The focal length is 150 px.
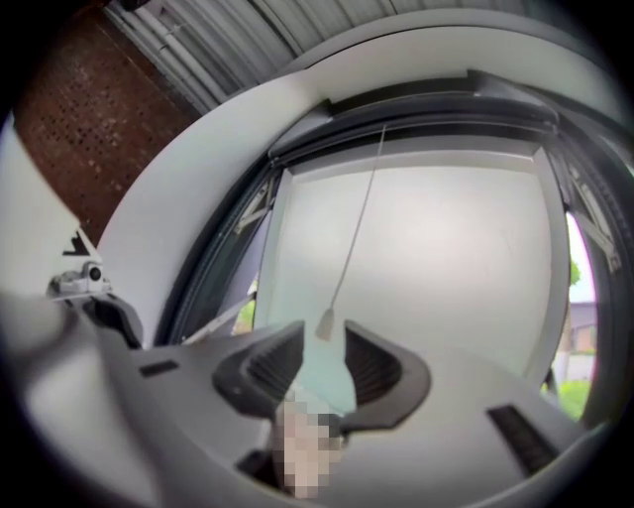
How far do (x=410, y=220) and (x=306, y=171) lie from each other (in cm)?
40.0

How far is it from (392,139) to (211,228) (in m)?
0.550

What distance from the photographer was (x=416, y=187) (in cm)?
30.2

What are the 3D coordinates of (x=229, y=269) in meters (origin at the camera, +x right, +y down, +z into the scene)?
(-0.293, 0.062, 0.437)

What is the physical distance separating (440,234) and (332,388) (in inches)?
18.31

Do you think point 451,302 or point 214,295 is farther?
point 214,295

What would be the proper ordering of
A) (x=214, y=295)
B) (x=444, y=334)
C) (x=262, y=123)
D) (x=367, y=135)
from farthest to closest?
(x=262, y=123) > (x=214, y=295) > (x=367, y=135) > (x=444, y=334)

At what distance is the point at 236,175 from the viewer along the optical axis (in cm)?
45.8

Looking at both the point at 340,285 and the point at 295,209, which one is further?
the point at 295,209

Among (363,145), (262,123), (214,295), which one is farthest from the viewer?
(262,123)

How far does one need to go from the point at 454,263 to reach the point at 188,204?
0.688m

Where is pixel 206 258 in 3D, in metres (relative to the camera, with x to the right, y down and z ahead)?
(-0.311, 0.023, 0.351)

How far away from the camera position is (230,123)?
0.387 metres

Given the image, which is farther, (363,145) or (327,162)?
(327,162)

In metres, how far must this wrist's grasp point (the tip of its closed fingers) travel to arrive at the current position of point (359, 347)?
0.041

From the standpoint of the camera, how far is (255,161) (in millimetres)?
496

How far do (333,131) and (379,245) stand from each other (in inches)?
12.54

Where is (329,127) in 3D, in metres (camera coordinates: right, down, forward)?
(0.026, -0.335, 0.339)

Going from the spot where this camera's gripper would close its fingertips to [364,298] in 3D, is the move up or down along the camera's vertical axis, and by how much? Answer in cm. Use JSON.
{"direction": "down", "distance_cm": 6.0}

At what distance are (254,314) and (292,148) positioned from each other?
0.584 meters

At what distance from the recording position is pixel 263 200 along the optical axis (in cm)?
49.3

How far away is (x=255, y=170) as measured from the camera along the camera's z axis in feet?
1.550

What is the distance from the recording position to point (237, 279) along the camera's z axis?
1.544 ft

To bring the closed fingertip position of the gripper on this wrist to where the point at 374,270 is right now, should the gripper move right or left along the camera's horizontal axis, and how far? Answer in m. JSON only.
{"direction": "right", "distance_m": 0.135}

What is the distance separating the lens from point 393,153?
0.334 metres

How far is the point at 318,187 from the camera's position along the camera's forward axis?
480 mm

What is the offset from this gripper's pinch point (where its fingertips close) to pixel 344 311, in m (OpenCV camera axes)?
(0.068, 0.099, 0.248)
